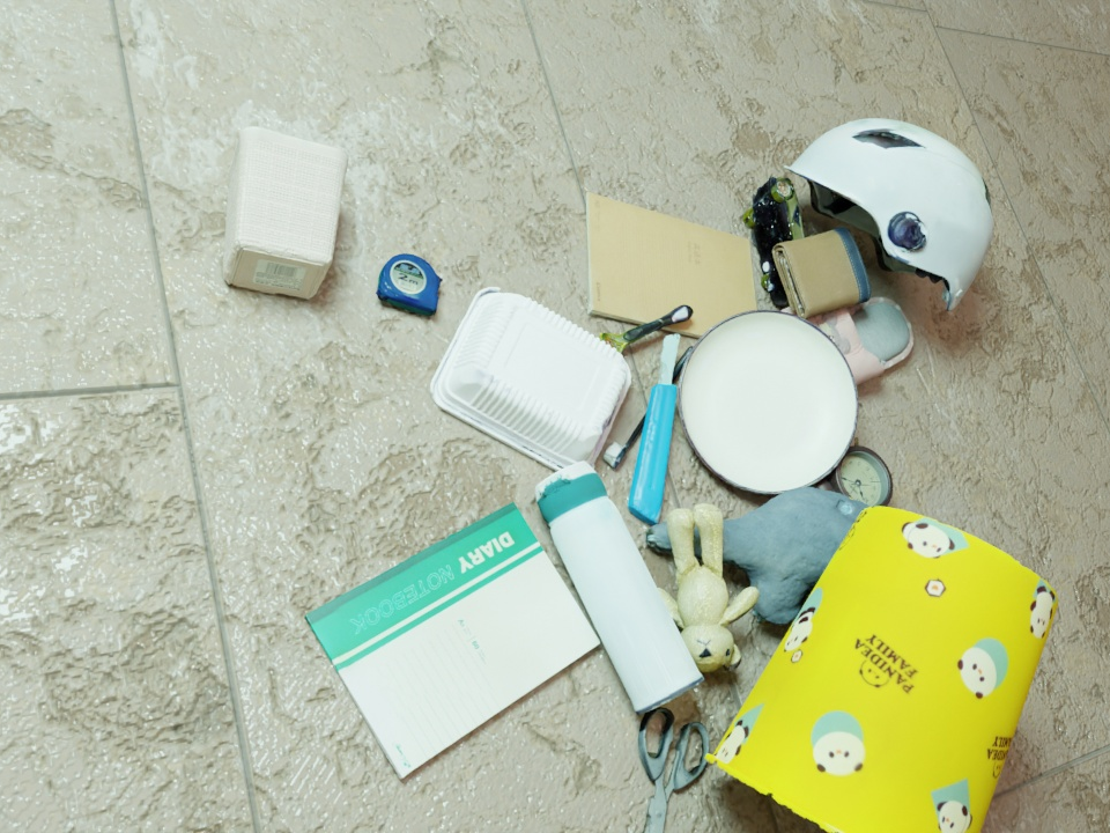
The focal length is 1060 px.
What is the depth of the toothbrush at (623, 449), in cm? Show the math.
Edges: (680, 354), (615, 469)
True size across the line of sight ≈ 13.4 cm
Apparent size = sqrt((680 - 615)^2 + (469 - 354)^2) = 132 px
Distance = focal length * true size / apparent size = 1060 * 13.4 / 132 = 107.6 cm
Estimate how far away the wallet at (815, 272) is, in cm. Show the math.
Edges: (781, 284), (863, 261)
True size across the line of sight ≈ 9.3 cm
Apparent size = sqrt((863 - 781)^2 + (284 - 261)^2) = 85 px
Distance = focal length * true size / apparent size = 1060 * 9.3 / 85 = 116.0 cm
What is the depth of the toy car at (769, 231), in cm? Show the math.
Edges: (757, 188), (787, 306)
True size across the line of sight ≈ 14.0 cm
Apparent size = sqrt((787 - 757)^2 + (306 - 188)^2) = 122 px
Distance = focal length * true size / apparent size = 1060 * 14.0 / 122 = 121.6 cm
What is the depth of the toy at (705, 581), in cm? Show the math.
Edges: (670, 510), (739, 664)
True size across the line of sight ≈ 15.3 cm
Apparent size = sqrt((739 - 670)^2 + (664 - 510)^2) = 169 px
Distance = focal length * true size / apparent size = 1060 * 15.3 / 169 = 96.0 cm
